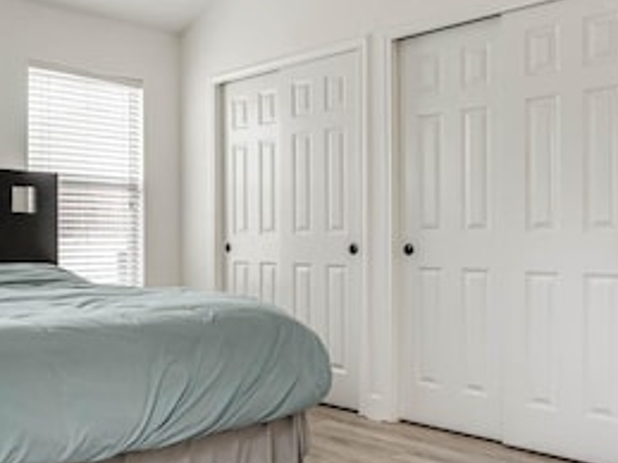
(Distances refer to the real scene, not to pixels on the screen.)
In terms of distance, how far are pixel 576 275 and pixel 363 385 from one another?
4.27ft

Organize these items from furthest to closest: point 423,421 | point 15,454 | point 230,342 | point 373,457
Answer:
point 423,421 → point 373,457 → point 230,342 → point 15,454

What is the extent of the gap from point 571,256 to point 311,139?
5.37 ft

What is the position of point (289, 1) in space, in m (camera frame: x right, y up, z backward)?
(-0.14, 1.43, -4.48)

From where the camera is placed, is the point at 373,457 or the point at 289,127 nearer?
the point at 373,457

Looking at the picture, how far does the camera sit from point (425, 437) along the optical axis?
379cm

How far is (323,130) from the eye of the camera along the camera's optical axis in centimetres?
437

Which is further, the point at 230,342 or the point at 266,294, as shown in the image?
the point at 266,294

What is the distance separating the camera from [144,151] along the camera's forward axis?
16.6ft

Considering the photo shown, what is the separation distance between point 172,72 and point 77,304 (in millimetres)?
2982

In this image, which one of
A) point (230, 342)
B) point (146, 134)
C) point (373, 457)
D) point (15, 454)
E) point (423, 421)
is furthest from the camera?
point (146, 134)

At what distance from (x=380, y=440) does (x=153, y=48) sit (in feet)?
10.3

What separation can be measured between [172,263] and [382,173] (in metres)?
1.91

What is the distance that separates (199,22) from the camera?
5.10 metres

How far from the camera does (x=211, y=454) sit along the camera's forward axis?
2609 mm

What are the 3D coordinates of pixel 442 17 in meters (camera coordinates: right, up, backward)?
(0.65, 1.09, -3.83)

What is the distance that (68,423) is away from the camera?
6.54 ft

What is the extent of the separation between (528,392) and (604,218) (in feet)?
2.90

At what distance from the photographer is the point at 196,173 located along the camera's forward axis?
5117 mm

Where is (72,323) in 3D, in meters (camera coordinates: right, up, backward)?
(-0.75, -0.29, -2.15)

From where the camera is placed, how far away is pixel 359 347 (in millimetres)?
4198

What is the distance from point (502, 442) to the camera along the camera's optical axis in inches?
146

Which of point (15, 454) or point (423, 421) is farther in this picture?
point (423, 421)
